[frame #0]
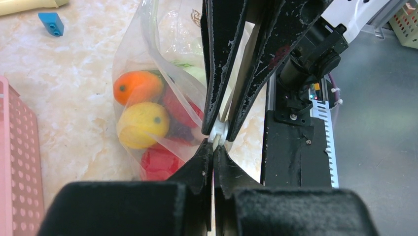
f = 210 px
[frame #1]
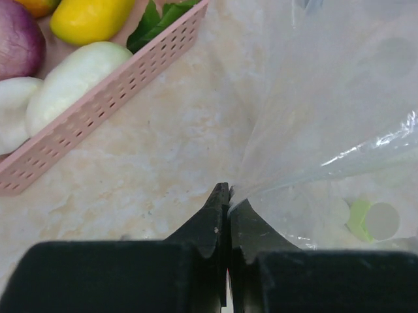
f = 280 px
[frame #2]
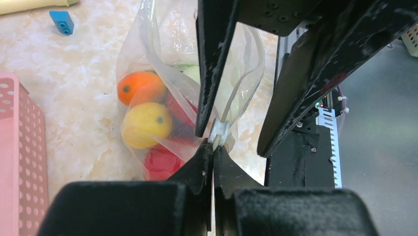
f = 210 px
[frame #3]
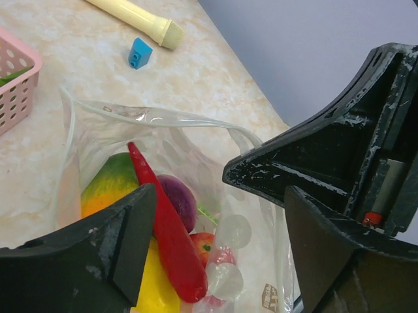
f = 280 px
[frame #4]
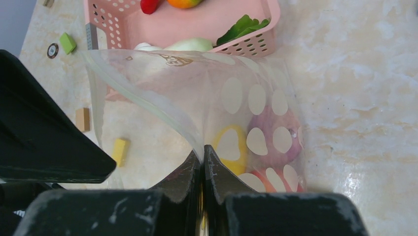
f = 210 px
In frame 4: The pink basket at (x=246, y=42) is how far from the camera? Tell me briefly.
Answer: Somewhere near 26.6 centimetres.
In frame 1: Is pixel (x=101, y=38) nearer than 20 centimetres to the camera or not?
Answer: No.
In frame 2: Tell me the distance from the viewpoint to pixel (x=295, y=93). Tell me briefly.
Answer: Estimated at 10.2 centimetres.
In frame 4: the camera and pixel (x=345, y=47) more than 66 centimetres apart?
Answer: No.
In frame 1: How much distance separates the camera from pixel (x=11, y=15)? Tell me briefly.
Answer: Roughly 26.5 centimetres from the viewpoint.
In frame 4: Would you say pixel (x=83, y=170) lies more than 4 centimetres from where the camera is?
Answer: Yes.
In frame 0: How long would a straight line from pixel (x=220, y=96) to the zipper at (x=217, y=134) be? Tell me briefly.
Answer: Approximately 2.5 centimetres.
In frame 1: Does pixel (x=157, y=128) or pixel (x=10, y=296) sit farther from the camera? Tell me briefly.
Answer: Pixel (x=157, y=128) is farther.
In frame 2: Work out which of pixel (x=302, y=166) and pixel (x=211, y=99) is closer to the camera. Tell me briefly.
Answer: Pixel (x=211, y=99) sits closer.
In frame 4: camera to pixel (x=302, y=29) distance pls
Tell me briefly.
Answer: 30.6 centimetres from the camera.
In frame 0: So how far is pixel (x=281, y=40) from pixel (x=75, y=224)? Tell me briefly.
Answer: Around 9.0 centimetres, point to point.
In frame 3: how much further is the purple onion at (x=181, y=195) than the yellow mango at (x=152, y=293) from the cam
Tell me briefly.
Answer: About 7.3 centimetres.
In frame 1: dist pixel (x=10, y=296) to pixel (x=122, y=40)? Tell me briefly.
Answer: About 34.7 centimetres, straight-line.
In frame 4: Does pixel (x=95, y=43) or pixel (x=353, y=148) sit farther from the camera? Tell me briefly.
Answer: Pixel (x=95, y=43) lies farther out.
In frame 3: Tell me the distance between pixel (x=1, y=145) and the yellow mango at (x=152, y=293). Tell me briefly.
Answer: Best guess: 24.0 centimetres.
